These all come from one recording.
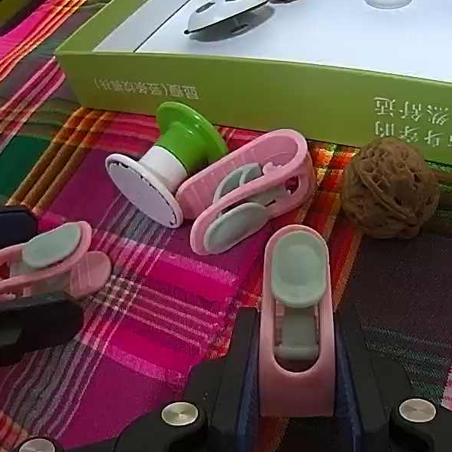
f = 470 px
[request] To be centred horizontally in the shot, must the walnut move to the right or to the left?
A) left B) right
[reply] A
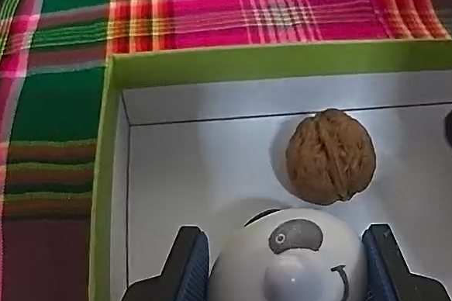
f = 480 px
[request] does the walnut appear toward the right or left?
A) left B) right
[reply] B
